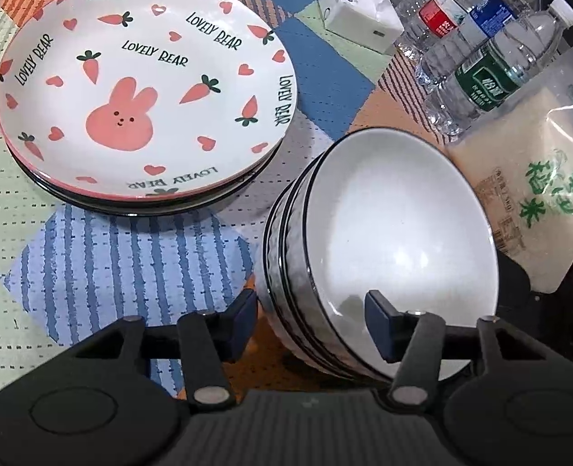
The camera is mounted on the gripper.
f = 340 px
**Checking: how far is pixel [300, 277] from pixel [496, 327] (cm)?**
About 7.1 cm apart.

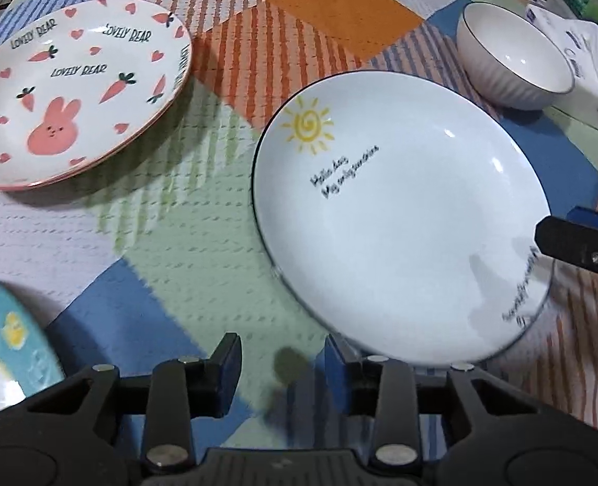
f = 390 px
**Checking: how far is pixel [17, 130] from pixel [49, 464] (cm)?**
About 28.0 cm apart.

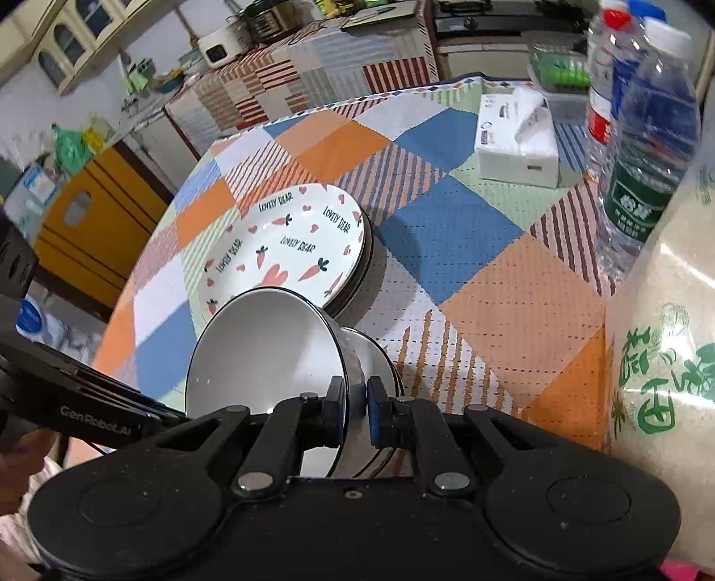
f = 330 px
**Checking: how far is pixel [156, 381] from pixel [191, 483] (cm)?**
About 40.3 cm apart.

